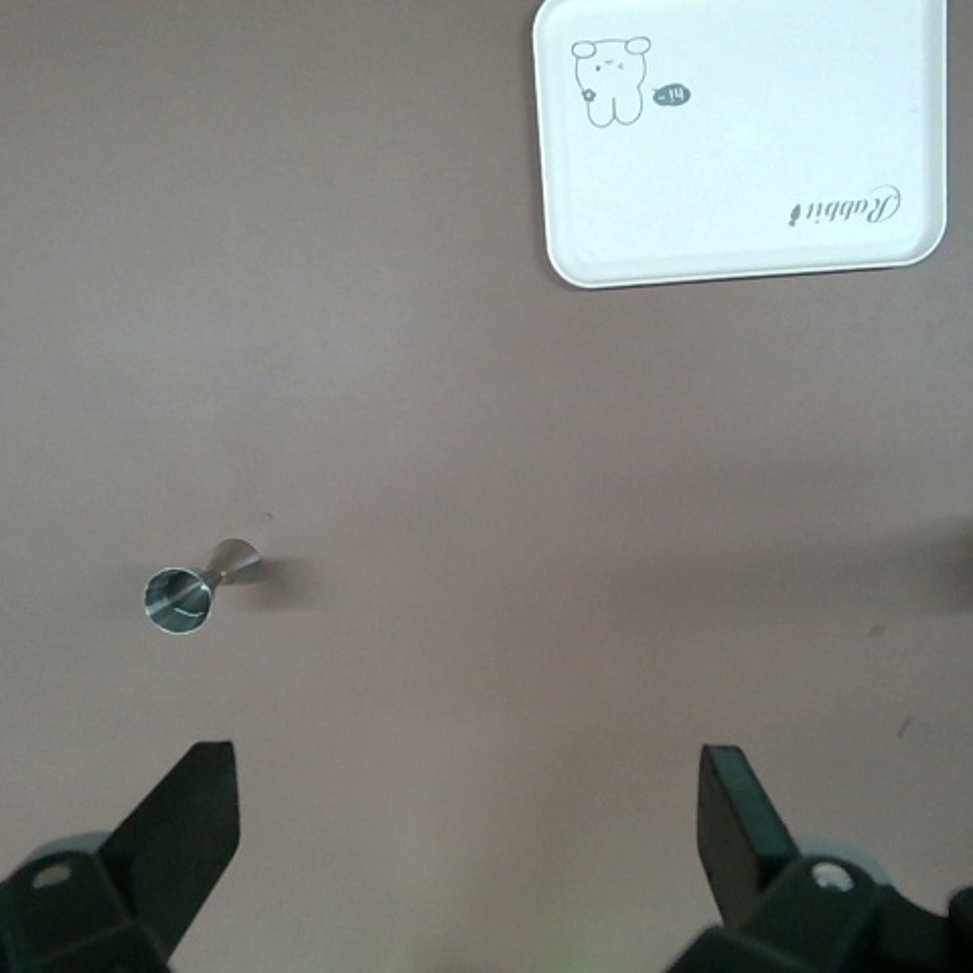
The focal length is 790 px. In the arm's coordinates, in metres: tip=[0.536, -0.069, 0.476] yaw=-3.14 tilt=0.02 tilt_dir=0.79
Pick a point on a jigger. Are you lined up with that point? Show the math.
Jigger: at (179, 592)
Spot straight below the gripper: (512, 512)
Error right in the picture ≈ -0.233 m
Error up in the picture ≈ -0.041 m
Picture right, in the arm's axes = (cos(yaw), sin(yaw)) = (cos(-3.14), sin(-3.14)) = (-1.000, -0.002)
Picture up, in the arm's axes = (-sin(yaw), cos(yaw)) = (0.002, -1.000)
Move = error right × picture right + error up × picture up = -0.233 × (-1.000, -0.002) + (-0.041) × (0.002, -1.000) = (0.233, 0.041) m
Goal = tip + move = (0.536, -0.069) + (0.233, 0.041) = (0.769, -0.028) m
Length of the move = √(0.233² + 0.041²) = 0.237 m
Lined up (within 0.02 m)? 0.237 ≥ 0.02, so no
